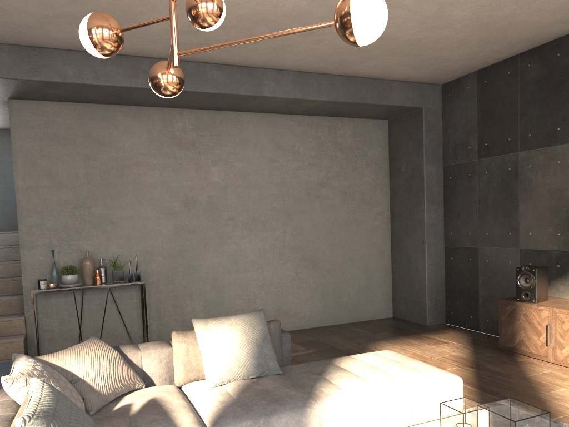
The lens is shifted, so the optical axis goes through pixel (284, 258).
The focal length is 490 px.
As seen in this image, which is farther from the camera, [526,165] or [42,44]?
[526,165]

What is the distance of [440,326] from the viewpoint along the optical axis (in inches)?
246

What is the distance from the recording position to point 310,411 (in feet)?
9.20

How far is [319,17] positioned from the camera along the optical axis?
158 inches

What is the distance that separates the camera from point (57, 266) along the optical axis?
5.23 meters

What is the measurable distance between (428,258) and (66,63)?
180 inches

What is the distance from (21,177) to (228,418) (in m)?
3.79

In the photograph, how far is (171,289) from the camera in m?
5.72

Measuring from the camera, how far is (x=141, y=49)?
4580 millimetres

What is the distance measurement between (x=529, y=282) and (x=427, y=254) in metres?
1.69

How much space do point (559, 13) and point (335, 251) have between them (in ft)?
11.6

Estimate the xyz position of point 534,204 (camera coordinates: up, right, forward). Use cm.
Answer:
(56, 258, 506)

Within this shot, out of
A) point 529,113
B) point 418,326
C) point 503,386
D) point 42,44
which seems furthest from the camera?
point 418,326

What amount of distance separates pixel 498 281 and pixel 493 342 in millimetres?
701

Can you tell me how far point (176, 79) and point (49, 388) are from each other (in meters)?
1.63

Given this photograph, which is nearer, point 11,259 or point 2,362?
point 2,362

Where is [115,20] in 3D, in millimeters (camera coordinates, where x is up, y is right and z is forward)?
(1050, -746, 2170)

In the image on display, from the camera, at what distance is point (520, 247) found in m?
5.25

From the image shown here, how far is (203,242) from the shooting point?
584cm

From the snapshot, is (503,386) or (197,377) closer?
(197,377)

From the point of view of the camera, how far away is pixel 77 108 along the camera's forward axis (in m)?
5.23

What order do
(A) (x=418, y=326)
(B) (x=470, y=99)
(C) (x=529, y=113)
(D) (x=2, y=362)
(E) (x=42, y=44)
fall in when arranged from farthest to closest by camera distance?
(A) (x=418, y=326), (B) (x=470, y=99), (C) (x=529, y=113), (E) (x=42, y=44), (D) (x=2, y=362)

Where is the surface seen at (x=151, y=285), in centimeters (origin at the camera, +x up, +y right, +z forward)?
(-31, -152, 563)
